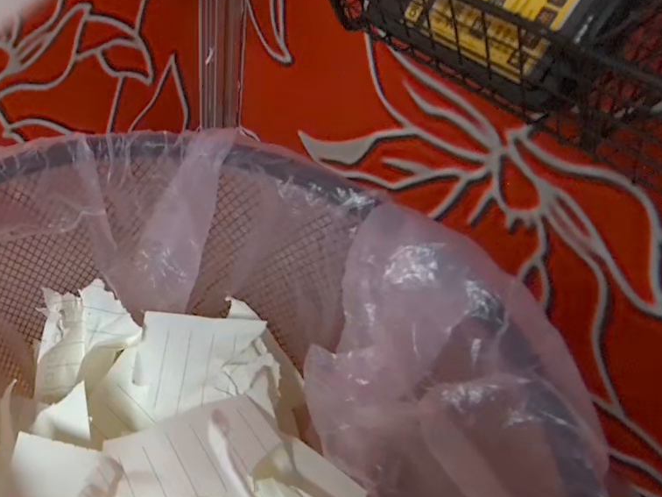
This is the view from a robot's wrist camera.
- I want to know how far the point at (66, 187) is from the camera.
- 222mm.
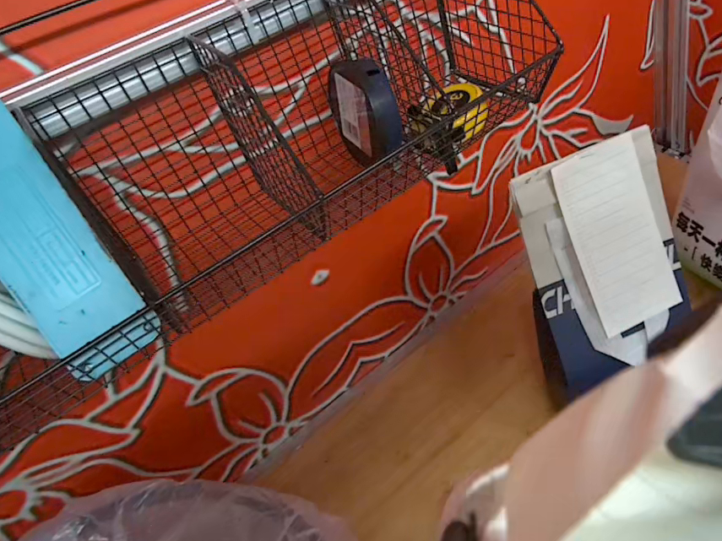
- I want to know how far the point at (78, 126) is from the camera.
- 448mm.
